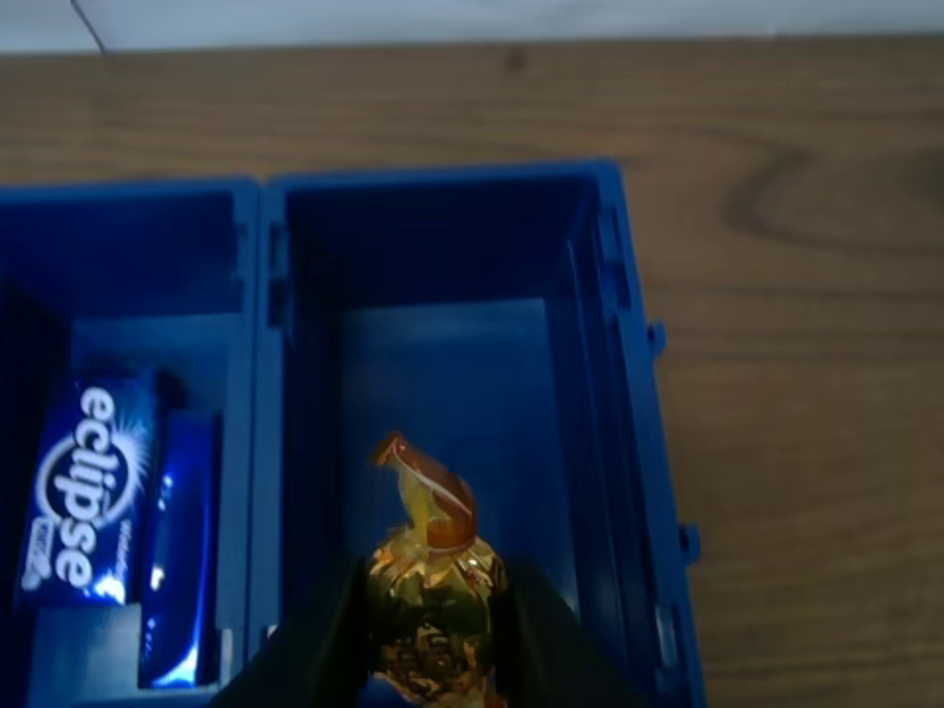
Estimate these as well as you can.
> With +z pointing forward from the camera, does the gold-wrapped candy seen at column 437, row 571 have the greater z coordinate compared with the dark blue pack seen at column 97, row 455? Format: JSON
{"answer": "no"}
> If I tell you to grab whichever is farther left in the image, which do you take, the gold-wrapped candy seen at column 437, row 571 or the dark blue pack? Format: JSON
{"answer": "the dark blue pack"}
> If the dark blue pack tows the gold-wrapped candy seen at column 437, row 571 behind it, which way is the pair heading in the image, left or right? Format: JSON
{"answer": "left"}
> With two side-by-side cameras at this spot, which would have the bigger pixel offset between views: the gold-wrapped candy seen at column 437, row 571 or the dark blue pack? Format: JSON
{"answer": "the gold-wrapped candy"}
